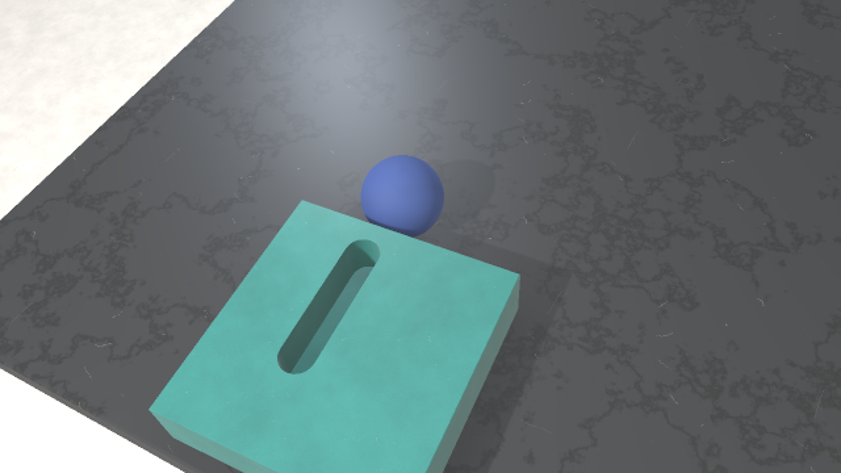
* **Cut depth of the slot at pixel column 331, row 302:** 0.03 meters
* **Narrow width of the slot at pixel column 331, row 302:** 0.03 meters
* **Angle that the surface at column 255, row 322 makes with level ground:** 0 deg
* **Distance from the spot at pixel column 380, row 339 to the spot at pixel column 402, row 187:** 0.12 meters
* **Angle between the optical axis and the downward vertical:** 38 deg
